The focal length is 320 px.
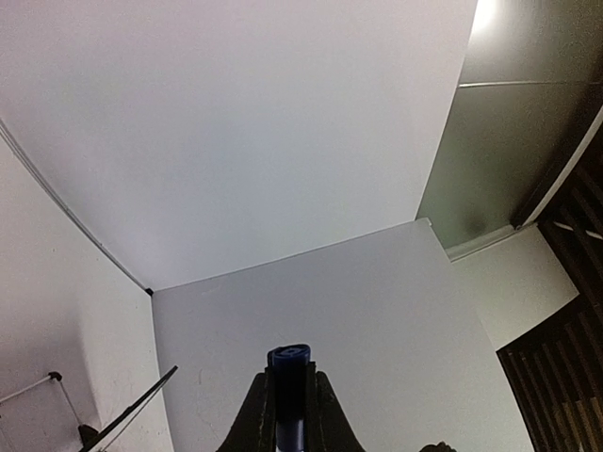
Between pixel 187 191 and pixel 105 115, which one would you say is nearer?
pixel 105 115

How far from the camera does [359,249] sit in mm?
1022

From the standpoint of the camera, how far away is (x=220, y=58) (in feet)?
1.553

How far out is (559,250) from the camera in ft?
4.588

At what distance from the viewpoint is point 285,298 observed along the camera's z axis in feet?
3.120

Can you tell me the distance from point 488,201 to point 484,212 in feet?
0.287

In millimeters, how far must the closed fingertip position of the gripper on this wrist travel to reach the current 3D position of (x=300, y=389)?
5

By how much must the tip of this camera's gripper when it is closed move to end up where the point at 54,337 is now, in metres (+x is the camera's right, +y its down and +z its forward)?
(-0.398, 0.143, 0.312)

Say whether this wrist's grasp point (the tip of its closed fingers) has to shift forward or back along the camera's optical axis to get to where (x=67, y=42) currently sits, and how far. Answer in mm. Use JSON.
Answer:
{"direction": "forward", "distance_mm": 261}

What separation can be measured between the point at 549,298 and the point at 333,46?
5.533 feet

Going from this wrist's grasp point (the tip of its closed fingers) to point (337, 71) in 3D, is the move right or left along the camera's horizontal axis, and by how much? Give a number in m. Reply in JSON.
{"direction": "right", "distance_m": 0.082}

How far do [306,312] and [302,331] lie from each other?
0.203 ft

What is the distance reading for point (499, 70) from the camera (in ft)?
2.310

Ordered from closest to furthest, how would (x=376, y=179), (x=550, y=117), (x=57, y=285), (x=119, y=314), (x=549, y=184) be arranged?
(x=57, y=285)
(x=119, y=314)
(x=376, y=179)
(x=550, y=117)
(x=549, y=184)

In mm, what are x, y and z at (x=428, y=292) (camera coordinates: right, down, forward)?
(414, 222, 911)

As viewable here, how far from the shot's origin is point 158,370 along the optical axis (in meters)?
0.795

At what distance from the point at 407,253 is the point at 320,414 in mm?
997

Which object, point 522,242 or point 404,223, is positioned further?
point 522,242

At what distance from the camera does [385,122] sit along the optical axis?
68.5 centimetres

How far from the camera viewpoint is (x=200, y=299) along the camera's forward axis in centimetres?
96.1

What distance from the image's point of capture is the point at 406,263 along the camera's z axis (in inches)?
38.36

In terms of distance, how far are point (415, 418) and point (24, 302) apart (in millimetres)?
911

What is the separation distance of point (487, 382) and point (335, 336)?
0.480 metres

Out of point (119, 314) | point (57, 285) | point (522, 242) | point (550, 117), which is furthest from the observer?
point (522, 242)

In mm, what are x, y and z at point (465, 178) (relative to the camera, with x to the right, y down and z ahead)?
(646, -156, 1078)

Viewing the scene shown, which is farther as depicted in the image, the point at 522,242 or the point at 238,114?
the point at 522,242

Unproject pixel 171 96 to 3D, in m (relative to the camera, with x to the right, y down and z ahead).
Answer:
(-0.211, -0.213, 0.498)
